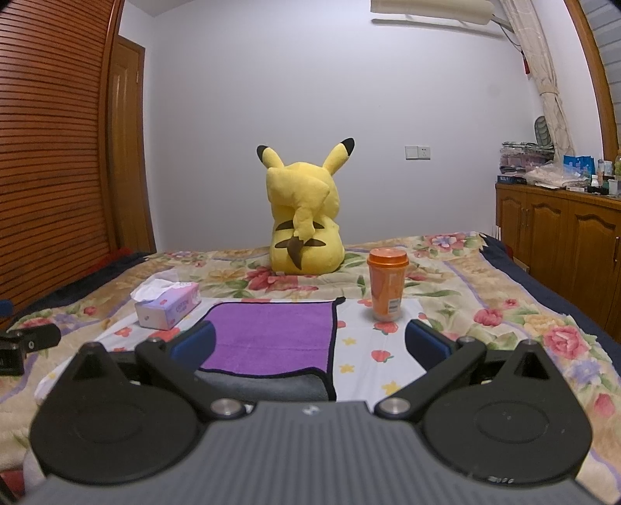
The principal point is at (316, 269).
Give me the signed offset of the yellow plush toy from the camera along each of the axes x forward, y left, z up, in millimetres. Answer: (821, 29, 172)
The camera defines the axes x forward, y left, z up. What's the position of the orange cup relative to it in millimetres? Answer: (514, -139, -16)
